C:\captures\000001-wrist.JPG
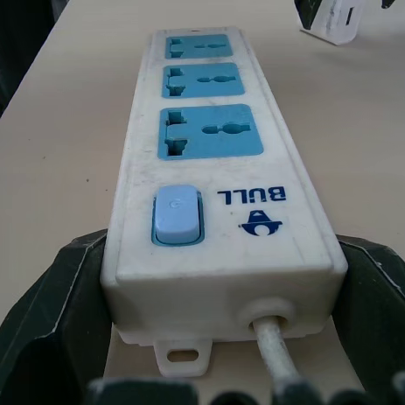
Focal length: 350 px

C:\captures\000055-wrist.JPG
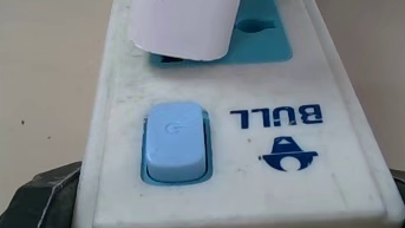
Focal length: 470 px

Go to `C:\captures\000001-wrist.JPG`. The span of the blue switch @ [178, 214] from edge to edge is 1.2 centimetres.
